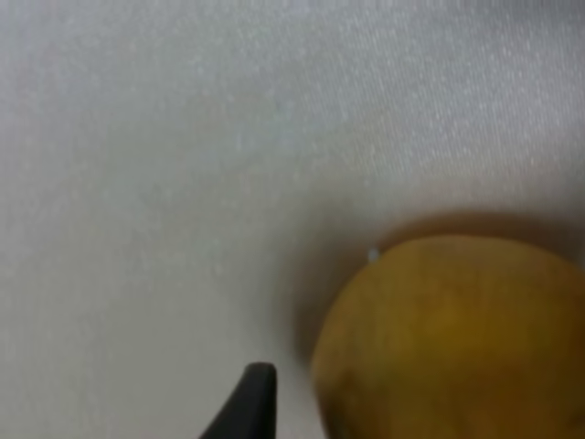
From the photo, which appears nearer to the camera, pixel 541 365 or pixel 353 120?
pixel 541 365

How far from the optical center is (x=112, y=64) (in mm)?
118

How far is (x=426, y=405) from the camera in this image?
0.325 ft

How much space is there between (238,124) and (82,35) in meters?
0.04

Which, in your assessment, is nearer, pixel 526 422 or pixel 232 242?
pixel 526 422

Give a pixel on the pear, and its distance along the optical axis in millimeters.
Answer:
(456,337), 102 millimeters

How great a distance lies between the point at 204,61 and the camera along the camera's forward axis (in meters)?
0.12

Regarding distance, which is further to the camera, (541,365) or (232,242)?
(232,242)

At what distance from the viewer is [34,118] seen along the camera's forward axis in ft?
0.40

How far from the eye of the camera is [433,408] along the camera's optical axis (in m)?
0.10

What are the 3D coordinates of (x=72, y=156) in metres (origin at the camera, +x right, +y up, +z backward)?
(-0.051, 0.015, -0.126)

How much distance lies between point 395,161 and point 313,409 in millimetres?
76

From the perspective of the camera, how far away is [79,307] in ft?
0.47

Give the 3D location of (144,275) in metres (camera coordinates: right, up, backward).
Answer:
(-0.038, -0.013, -0.140)

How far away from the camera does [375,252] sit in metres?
0.14

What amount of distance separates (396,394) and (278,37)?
0.07m

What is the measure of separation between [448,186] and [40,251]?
0.326ft

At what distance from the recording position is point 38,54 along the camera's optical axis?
11.7 cm
